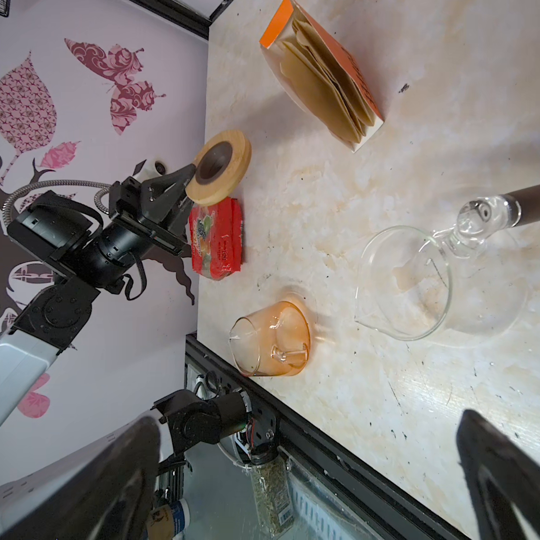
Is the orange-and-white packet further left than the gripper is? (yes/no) no
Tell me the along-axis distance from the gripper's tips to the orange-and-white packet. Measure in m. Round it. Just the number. 0.32
